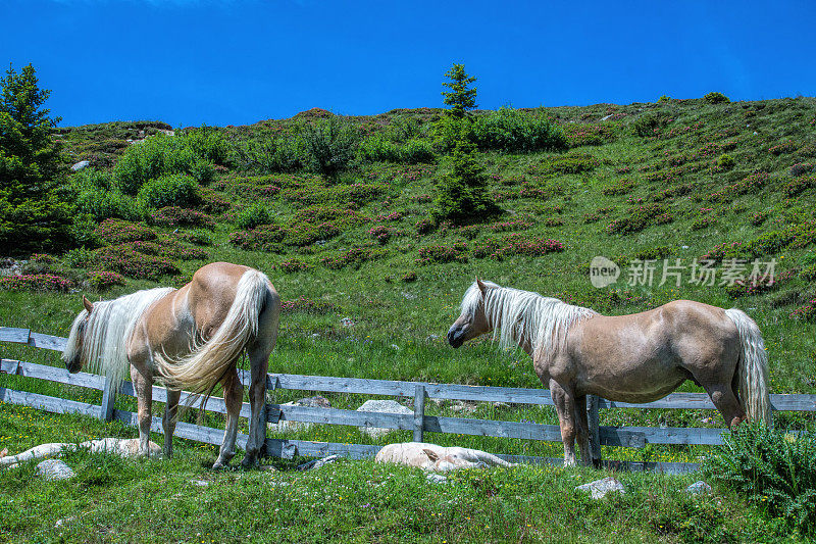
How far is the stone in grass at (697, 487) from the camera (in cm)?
460.2
